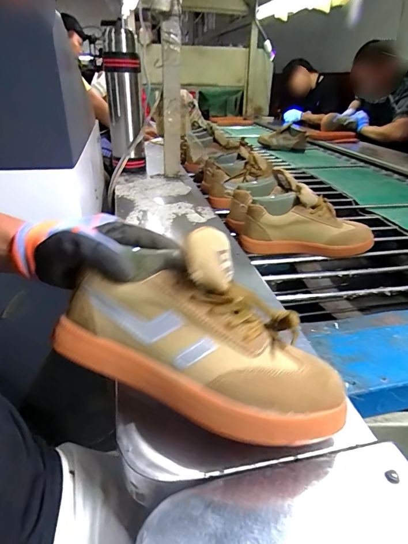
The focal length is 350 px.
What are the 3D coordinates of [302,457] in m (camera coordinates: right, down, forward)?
(0.087, 0.165, 0.307)

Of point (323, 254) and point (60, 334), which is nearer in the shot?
point (60, 334)

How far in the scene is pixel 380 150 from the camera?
1760 mm

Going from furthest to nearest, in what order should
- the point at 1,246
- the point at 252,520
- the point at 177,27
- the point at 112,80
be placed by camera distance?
the point at 112,80 → the point at 177,27 → the point at 1,246 → the point at 252,520

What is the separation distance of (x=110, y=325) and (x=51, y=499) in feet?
0.591

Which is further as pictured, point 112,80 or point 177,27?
point 112,80

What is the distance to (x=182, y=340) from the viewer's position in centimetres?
29.8

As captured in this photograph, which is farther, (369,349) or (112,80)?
(112,80)

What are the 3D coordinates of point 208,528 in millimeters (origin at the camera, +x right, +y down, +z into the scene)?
(3, 189, 255)

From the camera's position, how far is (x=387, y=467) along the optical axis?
0.966 ft

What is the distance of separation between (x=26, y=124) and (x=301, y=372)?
601 millimetres

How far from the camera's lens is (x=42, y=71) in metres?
0.567

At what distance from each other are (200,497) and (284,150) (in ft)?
6.134

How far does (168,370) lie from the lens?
29.8cm

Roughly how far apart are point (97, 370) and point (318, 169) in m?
1.427

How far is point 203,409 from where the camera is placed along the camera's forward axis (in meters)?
0.280

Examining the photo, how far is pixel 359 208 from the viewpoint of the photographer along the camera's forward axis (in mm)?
1032

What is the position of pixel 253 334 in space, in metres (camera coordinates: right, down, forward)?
(0.044, 0.055, 0.307)

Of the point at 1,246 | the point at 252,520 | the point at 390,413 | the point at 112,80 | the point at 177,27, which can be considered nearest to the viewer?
the point at 252,520

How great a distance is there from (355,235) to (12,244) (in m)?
0.637

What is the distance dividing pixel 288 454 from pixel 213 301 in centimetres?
15.4

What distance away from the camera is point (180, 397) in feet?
0.955

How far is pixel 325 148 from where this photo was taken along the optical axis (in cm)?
186.4
